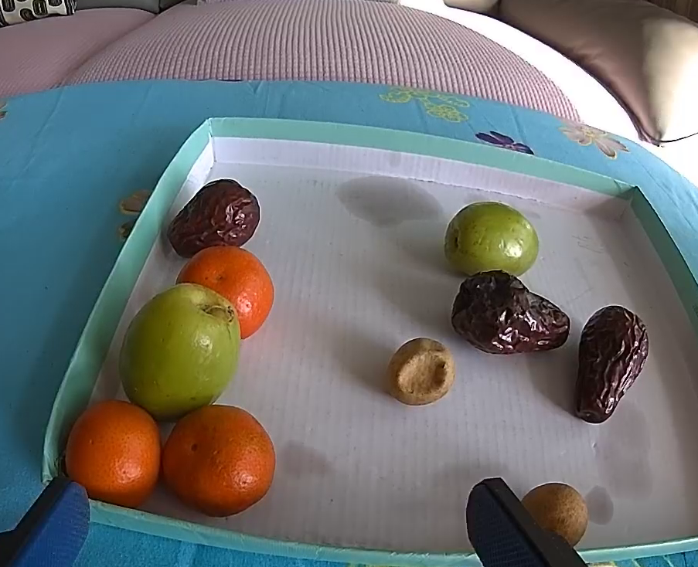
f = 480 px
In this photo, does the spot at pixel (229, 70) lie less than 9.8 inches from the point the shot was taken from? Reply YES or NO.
NO
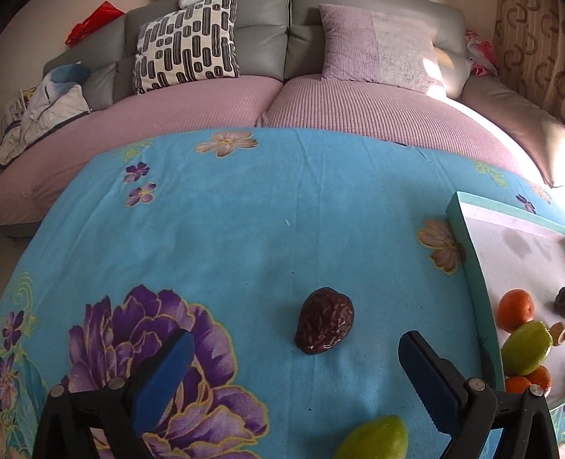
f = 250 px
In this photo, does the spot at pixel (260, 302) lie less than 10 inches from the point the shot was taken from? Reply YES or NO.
YES
